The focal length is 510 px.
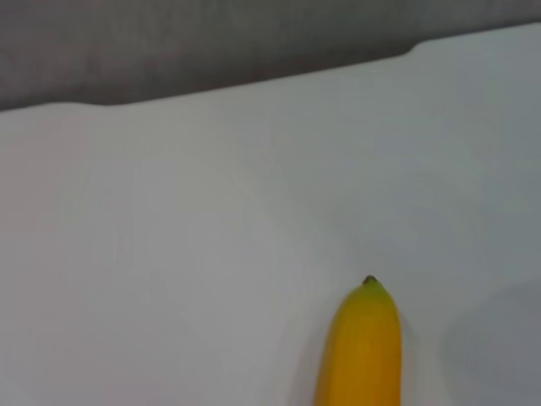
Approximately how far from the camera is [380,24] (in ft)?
1.587

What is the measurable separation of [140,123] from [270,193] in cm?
12.6

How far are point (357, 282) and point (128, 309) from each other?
0.138 metres

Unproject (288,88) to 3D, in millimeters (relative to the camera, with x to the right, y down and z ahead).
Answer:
(20, -99, 436)

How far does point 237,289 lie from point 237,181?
0.087 metres

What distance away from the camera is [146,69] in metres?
0.436

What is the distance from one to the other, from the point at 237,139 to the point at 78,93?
145 millimetres

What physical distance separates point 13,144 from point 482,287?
1.115 ft

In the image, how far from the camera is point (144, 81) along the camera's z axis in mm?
443

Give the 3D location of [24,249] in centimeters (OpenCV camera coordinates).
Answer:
(-15.0, 2.8, 32.4)

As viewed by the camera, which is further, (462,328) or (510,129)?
(510,129)

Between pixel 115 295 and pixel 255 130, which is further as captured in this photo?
pixel 255 130

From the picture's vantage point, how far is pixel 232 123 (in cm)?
40.6

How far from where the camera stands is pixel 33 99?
42.4 cm

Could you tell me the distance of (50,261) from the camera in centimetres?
31.9

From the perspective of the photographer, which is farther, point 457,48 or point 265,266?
point 457,48

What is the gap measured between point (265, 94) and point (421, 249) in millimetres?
187

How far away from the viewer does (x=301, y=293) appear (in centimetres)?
30.9

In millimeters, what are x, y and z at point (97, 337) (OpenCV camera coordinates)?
(-93, 73, 289)

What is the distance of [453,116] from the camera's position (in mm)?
421

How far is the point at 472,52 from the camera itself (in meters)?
0.494
